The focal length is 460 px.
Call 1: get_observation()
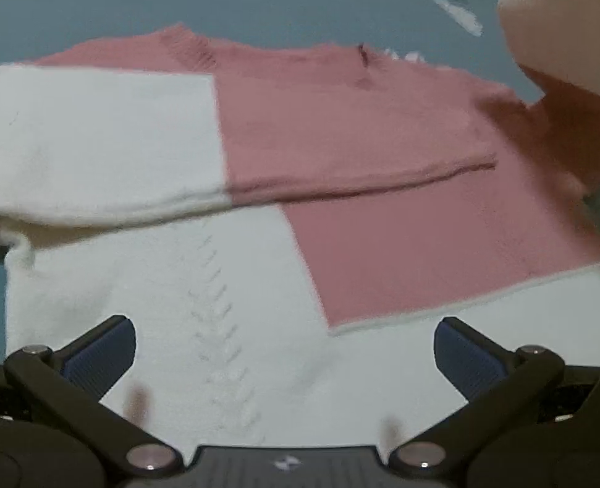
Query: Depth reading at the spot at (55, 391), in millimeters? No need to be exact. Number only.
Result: 78
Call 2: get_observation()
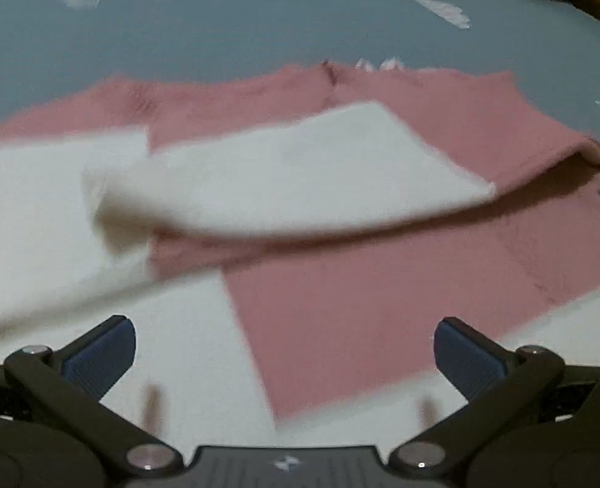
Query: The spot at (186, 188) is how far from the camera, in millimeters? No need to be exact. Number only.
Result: 245
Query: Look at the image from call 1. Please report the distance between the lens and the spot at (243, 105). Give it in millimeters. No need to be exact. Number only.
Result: 315
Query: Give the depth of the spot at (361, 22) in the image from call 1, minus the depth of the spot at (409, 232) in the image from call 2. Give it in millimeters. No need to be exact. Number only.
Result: 240
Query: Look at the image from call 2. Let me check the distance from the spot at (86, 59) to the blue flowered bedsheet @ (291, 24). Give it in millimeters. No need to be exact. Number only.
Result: 231
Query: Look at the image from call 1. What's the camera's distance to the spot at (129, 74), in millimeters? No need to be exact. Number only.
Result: 294
